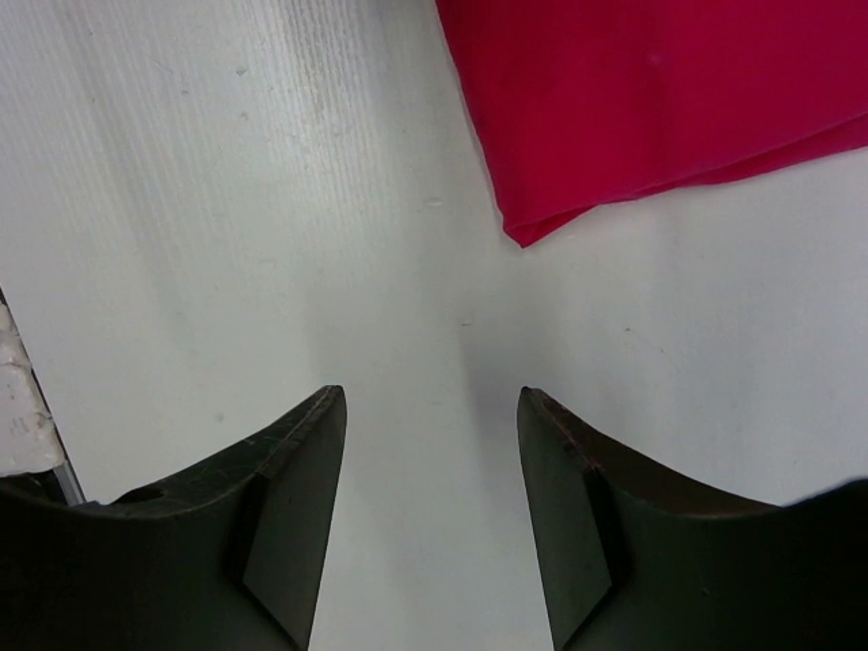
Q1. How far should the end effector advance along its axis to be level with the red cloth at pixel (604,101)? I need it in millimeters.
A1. approximately 107 mm

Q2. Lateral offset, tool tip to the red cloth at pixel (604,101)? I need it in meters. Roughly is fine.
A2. 0.06 m to the right

